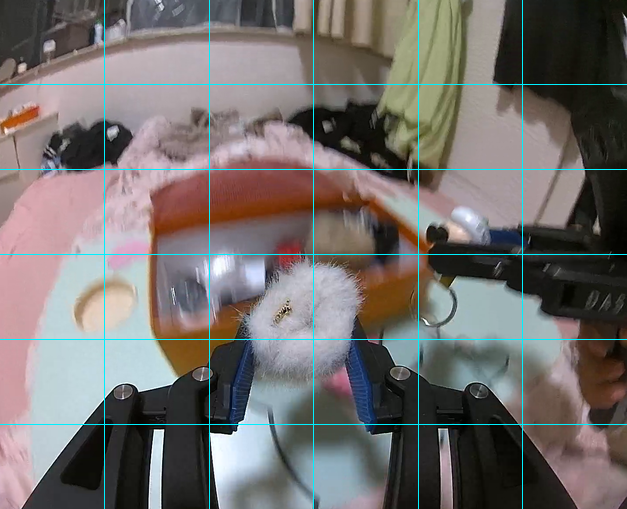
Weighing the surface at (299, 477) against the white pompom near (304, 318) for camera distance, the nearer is the white pompom near (304, 318).
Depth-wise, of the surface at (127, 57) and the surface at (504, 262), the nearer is the surface at (504, 262).
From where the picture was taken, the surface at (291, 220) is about 292 millimetres away.
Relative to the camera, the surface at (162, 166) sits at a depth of 777 millimetres.
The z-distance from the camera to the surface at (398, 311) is 242 millimetres.
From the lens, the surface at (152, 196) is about 477 millimetres away.
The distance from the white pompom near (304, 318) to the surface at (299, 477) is 123 millimetres.
